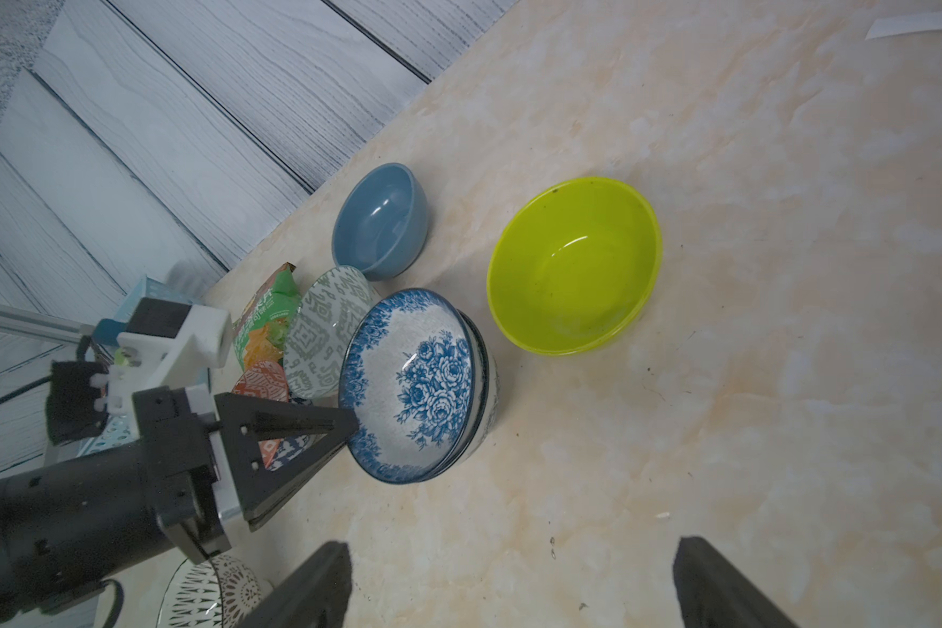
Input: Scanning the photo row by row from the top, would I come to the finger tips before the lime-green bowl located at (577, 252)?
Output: nope
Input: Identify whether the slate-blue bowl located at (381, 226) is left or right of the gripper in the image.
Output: left
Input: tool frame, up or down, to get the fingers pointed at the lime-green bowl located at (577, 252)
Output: up
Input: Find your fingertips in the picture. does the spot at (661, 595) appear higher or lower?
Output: lower
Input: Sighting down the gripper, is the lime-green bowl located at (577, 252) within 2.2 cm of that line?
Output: nope
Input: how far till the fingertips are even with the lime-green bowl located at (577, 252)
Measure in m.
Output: 0.198 m
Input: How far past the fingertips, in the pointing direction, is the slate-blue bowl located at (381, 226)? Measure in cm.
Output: 33.8 cm
